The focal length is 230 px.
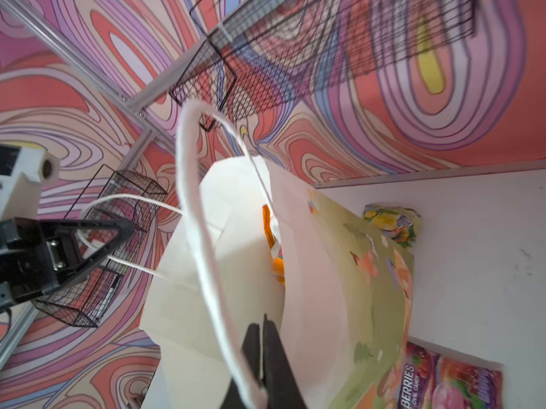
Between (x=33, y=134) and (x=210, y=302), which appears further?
(x=33, y=134)

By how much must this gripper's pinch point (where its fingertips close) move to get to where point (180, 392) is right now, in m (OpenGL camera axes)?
(-0.085, -0.125, -0.128)

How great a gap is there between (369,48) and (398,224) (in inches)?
12.32

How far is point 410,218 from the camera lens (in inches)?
18.73

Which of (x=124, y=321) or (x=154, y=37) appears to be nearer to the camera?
(x=154, y=37)

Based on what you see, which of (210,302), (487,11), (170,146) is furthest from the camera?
(170,146)

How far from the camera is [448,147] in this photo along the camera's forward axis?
0.509m

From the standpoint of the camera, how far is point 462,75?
0.399m

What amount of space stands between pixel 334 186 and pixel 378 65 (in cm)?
33.1

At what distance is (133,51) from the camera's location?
555 millimetres

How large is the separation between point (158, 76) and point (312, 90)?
389mm

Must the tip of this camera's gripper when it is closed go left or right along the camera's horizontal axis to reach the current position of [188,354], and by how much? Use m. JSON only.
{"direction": "left", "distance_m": 0.086}

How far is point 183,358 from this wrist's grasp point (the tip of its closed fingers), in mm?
203

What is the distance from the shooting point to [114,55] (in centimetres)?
57.9

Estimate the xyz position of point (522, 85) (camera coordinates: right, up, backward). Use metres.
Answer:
(0.388, 0.175, -0.386)

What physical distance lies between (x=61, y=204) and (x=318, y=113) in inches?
27.65

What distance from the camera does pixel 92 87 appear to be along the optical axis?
0.641 meters

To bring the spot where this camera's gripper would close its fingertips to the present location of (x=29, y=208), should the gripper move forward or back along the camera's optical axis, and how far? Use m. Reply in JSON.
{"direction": "forward", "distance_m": 0.127}

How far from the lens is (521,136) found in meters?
0.447

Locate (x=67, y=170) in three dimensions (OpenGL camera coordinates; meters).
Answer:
(-0.564, 0.087, -0.589)

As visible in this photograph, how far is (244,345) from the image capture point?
0.077 meters

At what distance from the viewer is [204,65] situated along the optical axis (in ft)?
1.591

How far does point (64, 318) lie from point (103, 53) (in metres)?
0.663

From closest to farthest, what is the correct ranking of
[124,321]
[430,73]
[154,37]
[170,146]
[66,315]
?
[430,73], [154,37], [66,315], [124,321], [170,146]

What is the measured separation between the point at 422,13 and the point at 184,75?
461 mm

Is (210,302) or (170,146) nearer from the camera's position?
(210,302)

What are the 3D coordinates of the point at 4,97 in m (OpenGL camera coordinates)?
(-0.641, 0.241, -0.501)
